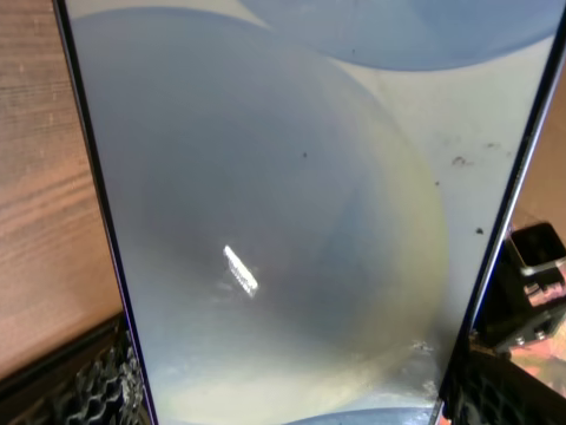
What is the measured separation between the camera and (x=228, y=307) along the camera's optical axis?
82 mm

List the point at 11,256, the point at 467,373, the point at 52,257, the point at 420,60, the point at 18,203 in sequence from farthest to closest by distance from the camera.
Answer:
the point at 52,257
the point at 11,256
the point at 18,203
the point at 467,373
the point at 420,60

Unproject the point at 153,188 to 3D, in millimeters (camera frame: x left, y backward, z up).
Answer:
(23, -71, 4)

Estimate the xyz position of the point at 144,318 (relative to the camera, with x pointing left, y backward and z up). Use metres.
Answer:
(0.030, -0.085, -0.023)

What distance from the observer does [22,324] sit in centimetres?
26.6

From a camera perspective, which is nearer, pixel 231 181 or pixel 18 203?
pixel 231 181

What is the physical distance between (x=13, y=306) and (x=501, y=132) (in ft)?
0.930

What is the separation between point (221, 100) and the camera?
0.062 m

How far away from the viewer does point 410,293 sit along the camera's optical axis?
0.076 meters

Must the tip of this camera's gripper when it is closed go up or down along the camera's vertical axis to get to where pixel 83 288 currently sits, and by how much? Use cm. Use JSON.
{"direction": "down", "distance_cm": 2.2}

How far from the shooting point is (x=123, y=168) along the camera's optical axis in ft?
0.228

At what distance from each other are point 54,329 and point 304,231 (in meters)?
0.305

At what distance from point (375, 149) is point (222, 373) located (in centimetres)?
6.4

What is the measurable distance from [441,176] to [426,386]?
52 mm

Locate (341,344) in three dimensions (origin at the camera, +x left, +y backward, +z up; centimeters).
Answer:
(-1.3, -8.3, -2.9)

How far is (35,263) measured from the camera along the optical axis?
231 mm

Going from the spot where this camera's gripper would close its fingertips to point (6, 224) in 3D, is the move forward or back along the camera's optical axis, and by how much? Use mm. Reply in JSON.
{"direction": "forward", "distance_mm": 99}

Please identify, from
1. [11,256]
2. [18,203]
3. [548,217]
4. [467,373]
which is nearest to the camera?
[467,373]

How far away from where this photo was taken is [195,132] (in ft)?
0.214

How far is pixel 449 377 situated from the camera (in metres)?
0.086

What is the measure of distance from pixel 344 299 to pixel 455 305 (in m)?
0.023

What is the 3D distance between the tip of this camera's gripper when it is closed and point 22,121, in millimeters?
147

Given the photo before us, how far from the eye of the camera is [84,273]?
0.273 metres

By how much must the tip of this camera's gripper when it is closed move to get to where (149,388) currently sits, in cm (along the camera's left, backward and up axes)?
(3.6, -0.1, -1.0)

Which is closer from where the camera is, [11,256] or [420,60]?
[420,60]

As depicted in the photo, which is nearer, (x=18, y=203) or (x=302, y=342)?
(x=302, y=342)
